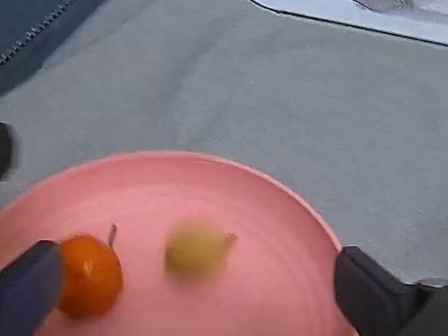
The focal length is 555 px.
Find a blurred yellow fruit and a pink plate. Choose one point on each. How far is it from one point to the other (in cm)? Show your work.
Blurred yellow fruit: pixel (197, 251), depth ≈ 27.7 cm
Pink plate: pixel (174, 186), depth ≈ 30.6 cm
Offset across the image ≈ 3.2 cm
Depth offset = 30.6 - 27.7 = 2.9 cm
Distance = sqrt(offset across the image^2 + depth offset^2) = sqrt(3.2^2 + 2.9^2) = 4.3 cm
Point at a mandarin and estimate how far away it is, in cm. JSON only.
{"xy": [92, 274], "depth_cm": 24.9}
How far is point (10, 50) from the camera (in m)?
0.403
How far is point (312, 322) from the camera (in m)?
0.238
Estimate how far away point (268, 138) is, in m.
0.350
